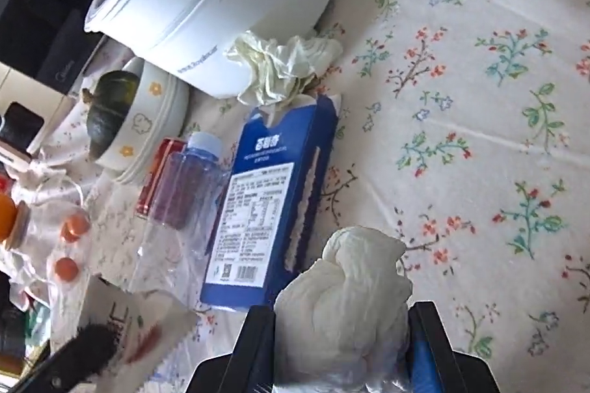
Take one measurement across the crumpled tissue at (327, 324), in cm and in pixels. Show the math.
Real size ≈ 3.2 cm
Edge pixels: (275, 325), (408, 324)
Size in the image = √((408 − 275)² + (325 − 324)²) = 133 px
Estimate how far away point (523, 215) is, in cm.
23.3
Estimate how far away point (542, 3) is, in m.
0.272
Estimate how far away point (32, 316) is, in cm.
101.2
